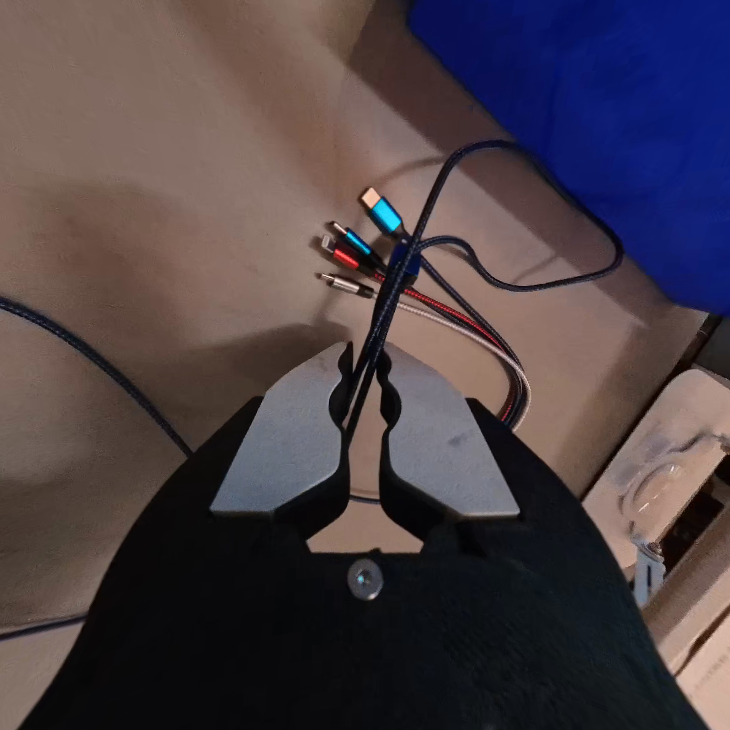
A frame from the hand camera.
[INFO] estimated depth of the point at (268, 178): 135 millimetres
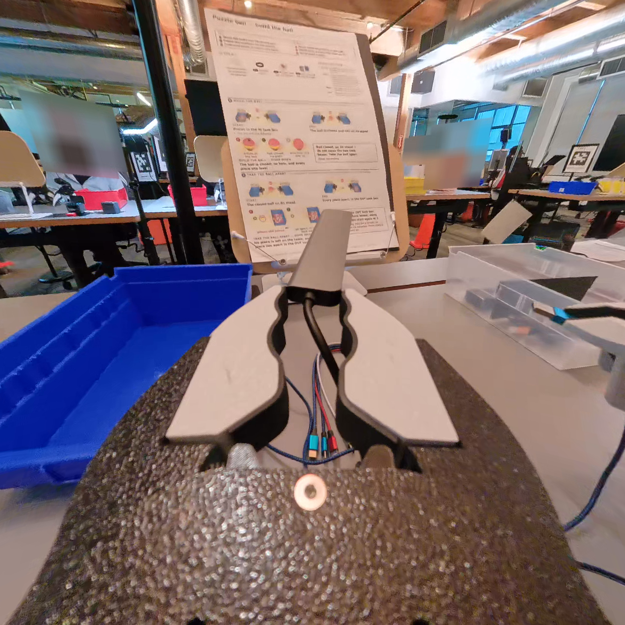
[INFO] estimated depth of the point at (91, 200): 1517 millimetres
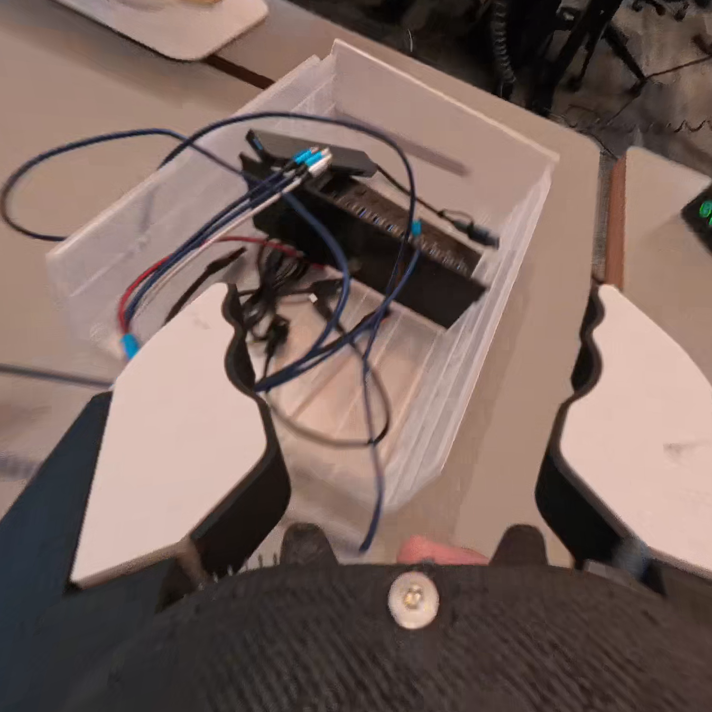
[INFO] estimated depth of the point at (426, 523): 293 millimetres
